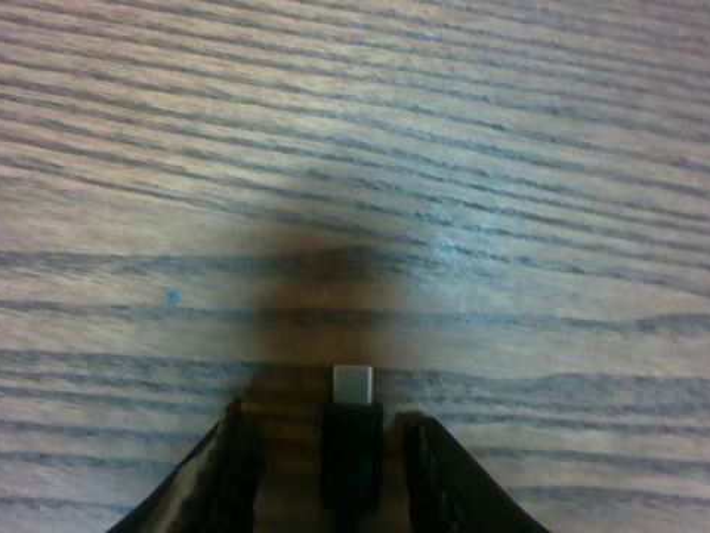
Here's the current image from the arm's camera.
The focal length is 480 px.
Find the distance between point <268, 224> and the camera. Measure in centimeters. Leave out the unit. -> 10.2
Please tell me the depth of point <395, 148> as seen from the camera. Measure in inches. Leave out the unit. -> 4.1
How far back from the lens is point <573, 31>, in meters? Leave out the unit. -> 0.106
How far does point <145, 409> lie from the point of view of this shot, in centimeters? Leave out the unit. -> 9.9
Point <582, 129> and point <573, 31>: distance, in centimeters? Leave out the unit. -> 2.2
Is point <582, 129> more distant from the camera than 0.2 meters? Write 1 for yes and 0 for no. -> 0
